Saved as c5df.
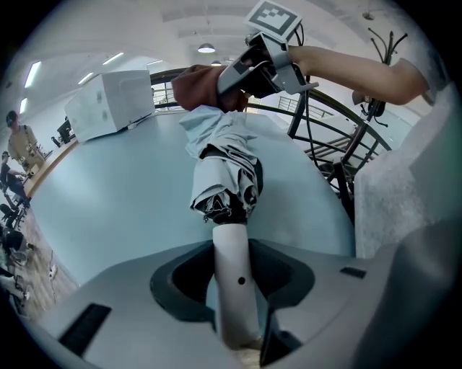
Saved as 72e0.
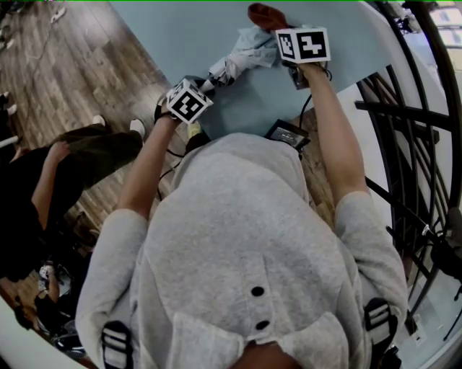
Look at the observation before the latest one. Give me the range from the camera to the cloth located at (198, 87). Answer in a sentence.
In camera coordinates, the cloth located at (198, 87) has a depth of 150 millimeters.

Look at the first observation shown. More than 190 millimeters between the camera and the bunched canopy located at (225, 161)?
No

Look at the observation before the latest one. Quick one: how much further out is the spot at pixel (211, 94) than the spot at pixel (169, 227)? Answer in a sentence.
The spot at pixel (211, 94) is more remote from the camera than the spot at pixel (169, 227) by 42 millimeters.

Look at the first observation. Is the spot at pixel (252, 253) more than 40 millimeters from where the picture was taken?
Yes

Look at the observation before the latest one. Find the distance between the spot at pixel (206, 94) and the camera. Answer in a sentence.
The depth of the spot at pixel (206, 94) is 157 millimeters.

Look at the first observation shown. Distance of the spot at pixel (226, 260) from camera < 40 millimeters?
No

